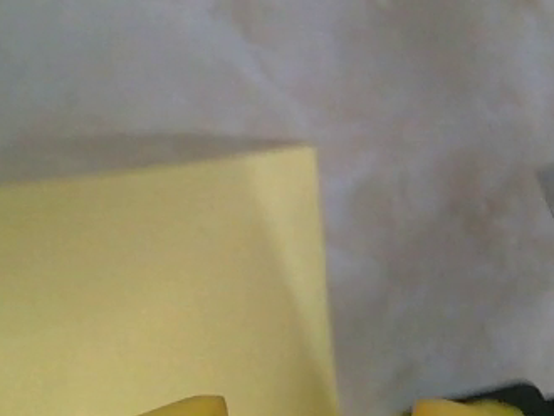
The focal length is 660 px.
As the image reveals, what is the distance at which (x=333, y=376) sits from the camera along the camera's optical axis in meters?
0.186

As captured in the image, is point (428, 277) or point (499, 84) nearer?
point (428, 277)

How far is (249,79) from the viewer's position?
0.543 ft

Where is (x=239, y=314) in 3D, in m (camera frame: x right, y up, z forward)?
(-0.009, -0.026, 0.166)

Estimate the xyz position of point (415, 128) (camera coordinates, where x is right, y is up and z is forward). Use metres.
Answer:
(0.043, 0.025, 0.204)

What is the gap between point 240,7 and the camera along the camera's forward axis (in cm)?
16.3

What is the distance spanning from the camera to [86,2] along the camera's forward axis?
140 millimetres

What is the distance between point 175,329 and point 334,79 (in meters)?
0.080

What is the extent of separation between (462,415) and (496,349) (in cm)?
16.2

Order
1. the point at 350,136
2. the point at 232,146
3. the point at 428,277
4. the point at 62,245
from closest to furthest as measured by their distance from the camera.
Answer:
the point at 62,245, the point at 232,146, the point at 350,136, the point at 428,277

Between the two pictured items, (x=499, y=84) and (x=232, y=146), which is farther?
(x=499, y=84)

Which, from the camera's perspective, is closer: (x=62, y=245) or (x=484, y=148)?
(x=62, y=245)

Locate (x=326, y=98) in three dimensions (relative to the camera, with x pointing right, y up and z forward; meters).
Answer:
(0.014, 0.030, 0.181)

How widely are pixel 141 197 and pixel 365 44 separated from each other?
0.082 metres

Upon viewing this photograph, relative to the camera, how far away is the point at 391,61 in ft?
0.646

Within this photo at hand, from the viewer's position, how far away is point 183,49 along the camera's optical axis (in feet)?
0.504

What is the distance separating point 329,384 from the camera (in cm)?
18.5

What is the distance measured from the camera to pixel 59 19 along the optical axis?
0.447 feet

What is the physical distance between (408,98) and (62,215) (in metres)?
0.111

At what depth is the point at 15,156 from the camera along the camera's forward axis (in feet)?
0.434

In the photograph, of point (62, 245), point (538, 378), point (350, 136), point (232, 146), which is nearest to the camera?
point (62, 245)
